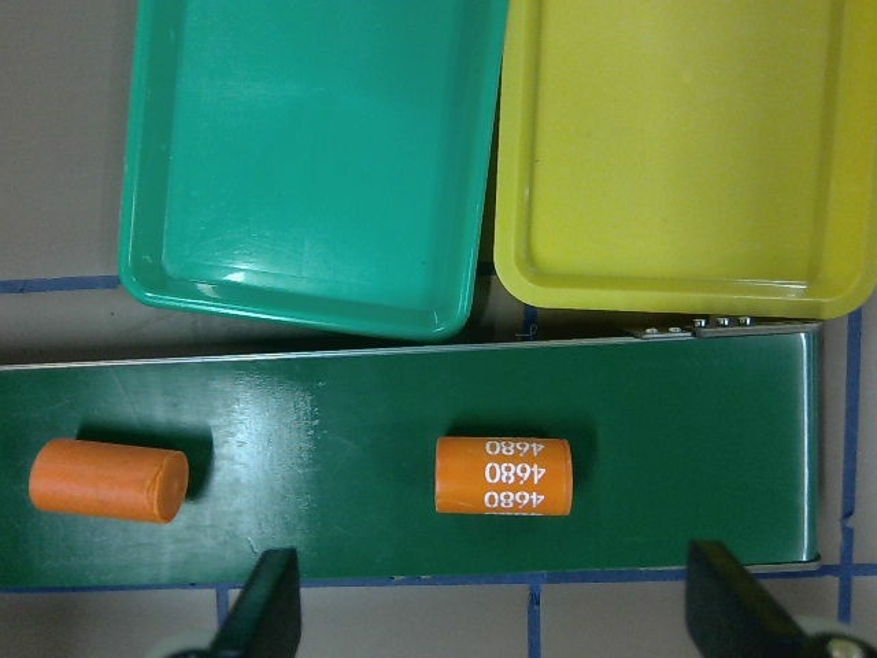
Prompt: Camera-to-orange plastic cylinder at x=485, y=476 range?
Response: 38.3 cm.

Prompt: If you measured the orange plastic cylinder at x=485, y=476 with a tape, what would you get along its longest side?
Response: 8.2 cm.

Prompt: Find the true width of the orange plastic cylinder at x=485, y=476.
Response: 4.5 cm.

